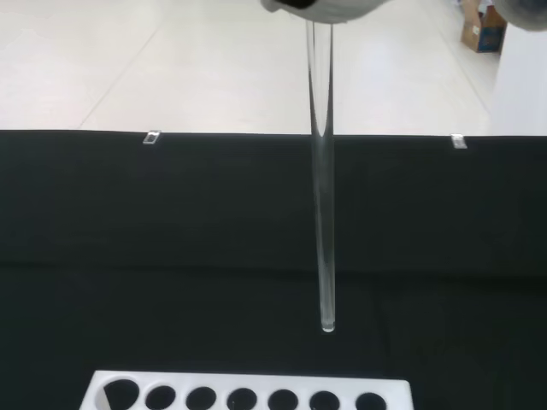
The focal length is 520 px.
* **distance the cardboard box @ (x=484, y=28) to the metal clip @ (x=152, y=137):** 316.8 centimetres.
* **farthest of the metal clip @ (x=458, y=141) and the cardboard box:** The cardboard box.
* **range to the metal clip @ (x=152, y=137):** 89.5 centimetres.
